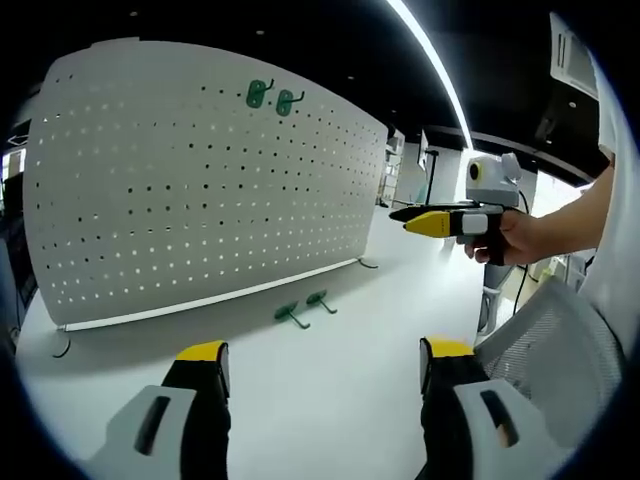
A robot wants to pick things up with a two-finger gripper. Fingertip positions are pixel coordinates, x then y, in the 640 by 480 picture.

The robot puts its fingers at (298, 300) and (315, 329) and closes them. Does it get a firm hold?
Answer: No

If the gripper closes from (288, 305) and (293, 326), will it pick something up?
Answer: Yes

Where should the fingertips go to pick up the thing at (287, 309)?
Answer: [[283, 302], [298, 332]]

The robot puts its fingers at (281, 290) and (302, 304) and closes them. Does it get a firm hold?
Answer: No

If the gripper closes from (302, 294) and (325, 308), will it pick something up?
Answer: Yes

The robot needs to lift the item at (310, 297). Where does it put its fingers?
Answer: [[306, 293], [327, 307]]

